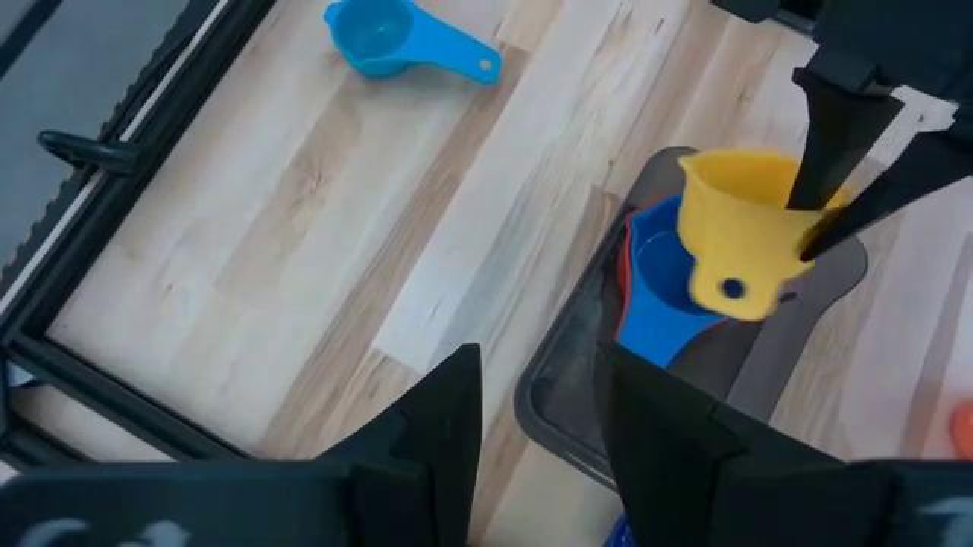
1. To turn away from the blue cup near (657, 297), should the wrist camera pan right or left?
Left.
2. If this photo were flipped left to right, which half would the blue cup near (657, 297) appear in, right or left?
Left.
